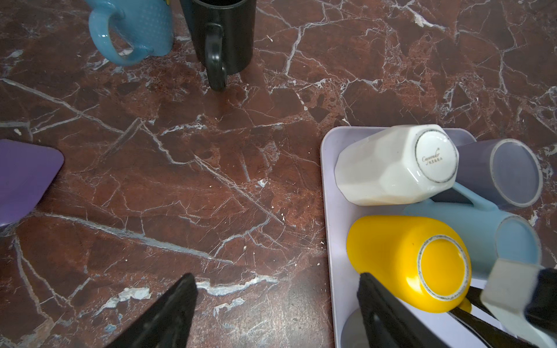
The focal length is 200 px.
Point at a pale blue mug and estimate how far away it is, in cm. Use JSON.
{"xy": [140, 19], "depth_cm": 19.6}
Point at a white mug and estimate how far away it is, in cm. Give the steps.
Location: (397, 167)
Endpoints: (394, 126), (399, 204)
Size in the image = √((399 − 394)² + (204 − 126)²) = 78 px
Physical size ≈ 7.6 cm
Depth = focal length × physical size / size in the image = 200 × 7.6 / 78 = 19.5 cm
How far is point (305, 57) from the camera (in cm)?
29.8
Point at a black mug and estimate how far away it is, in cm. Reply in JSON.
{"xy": [221, 21], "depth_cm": 19.0}
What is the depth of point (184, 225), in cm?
23.6
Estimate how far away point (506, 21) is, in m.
0.388
